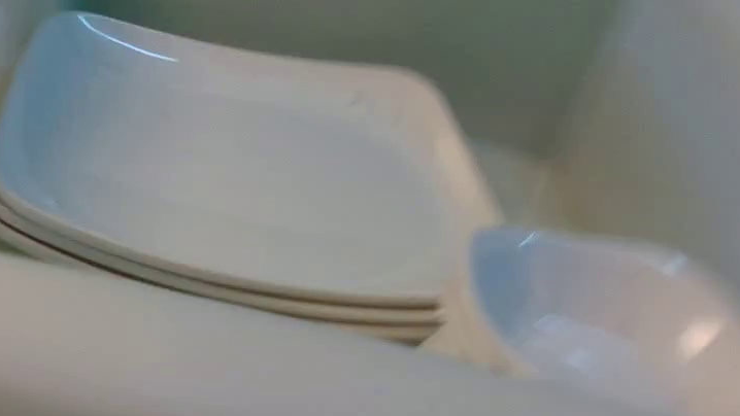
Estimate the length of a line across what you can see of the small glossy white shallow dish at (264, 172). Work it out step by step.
Physical size ~ 23.0 cm
Edges: (0, 122), (498, 211)
Size in the image = sqrt((498 - 0)**2 + (211 - 122)**2) = 506 px
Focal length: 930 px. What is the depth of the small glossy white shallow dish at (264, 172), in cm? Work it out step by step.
Distance = focal length * physical size / size in the image = 930 * 23.0 / 506 = 42.3 cm
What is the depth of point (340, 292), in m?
0.361
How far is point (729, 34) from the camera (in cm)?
43.9
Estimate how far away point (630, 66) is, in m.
0.526
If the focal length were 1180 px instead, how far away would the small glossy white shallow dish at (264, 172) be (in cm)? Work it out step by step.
Distance = focal length * physical size / size in the image = 1180 * 23.0 / 506 = 53.6 cm
